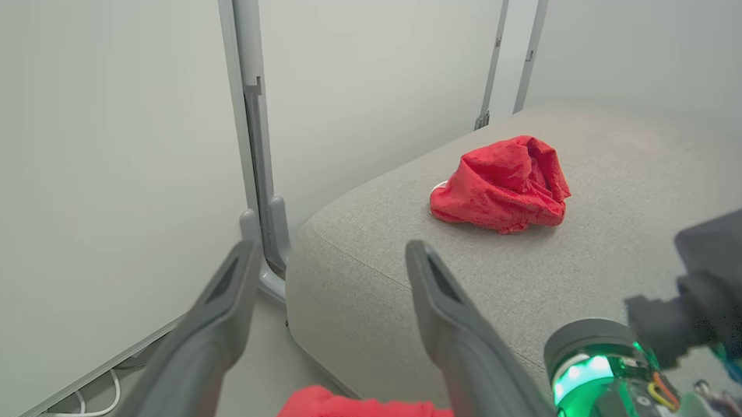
Question: 23 centimetres wide hole, the cloth near [503, 194] pass or not
Answer: yep

Question: What distance is the cloth near [503, 194] from the camera at?
Answer: around 44.8 centimetres

